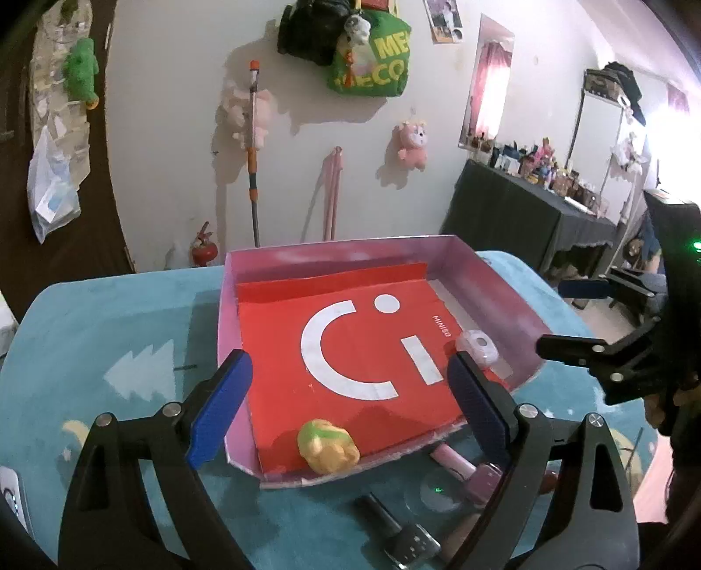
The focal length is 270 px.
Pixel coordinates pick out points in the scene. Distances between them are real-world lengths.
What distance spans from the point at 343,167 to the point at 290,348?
109.7 centimetres

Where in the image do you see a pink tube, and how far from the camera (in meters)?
[453, 460], 0.174 meters

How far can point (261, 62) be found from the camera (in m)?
0.772

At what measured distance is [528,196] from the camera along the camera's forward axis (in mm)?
1001

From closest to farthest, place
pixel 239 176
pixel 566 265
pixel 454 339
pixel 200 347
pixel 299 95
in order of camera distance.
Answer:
pixel 200 347, pixel 454 339, pixel 299 95, pixel 239 176, pixel 566 265

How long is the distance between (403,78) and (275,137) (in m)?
0.592

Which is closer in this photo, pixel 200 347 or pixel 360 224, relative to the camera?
pixel 200 347

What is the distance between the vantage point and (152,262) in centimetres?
112.5

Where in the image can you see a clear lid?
(438, 490)

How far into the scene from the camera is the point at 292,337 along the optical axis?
11.01 inches

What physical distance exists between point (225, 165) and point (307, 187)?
392mm

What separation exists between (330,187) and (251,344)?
3.595 feet

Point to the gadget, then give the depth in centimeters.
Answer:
[477, 347], 26.1 centimeters

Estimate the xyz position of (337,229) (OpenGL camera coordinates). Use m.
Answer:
(-0.054, 0.261, -1.389)

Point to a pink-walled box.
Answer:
[225,316]

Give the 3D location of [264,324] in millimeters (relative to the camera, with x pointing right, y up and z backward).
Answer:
(-92, -49, -286)

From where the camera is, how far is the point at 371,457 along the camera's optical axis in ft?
0.573

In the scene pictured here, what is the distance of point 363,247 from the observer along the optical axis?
0.334 m

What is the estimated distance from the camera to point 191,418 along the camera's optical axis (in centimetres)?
6.2

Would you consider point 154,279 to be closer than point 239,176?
Yes

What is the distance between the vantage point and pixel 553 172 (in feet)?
4.247

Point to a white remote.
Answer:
[8,490]
